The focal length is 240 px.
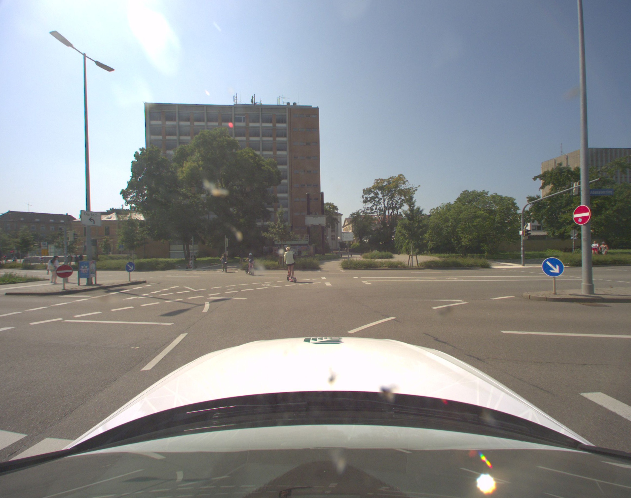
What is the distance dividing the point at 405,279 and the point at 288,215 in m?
50.6

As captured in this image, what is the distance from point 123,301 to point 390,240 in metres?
50.0

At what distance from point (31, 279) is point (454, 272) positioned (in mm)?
28843

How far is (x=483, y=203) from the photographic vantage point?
25017 millimetres

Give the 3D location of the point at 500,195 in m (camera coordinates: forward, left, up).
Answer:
(24.23, -18.58, 5.29)

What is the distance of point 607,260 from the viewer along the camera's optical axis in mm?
19156

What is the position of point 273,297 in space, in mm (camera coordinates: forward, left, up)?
(8088, 1570, -1703)

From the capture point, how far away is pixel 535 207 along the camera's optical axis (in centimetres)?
3073

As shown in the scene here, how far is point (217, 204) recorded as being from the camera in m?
31.7

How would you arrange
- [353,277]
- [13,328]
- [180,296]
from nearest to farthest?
[13,328] < [180,296] < [353,277]

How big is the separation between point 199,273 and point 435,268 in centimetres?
2041

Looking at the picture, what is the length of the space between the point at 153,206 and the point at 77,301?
26.4m

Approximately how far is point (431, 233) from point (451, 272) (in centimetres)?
1338

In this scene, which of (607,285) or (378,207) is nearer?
(607,285)

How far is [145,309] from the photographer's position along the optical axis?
676cm

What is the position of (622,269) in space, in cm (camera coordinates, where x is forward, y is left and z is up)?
(1566, -2010, -145)

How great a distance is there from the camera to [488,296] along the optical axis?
7595 millimetres

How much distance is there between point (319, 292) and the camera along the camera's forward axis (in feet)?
30.0

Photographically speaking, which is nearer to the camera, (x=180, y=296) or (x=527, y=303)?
(x=527, y=303)

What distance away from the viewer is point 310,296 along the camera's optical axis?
8355mm

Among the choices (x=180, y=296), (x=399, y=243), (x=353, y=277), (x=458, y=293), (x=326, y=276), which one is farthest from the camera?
(x=399, y=243)

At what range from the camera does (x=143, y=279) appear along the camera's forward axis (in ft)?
52.4

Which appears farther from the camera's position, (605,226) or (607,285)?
(605,226)
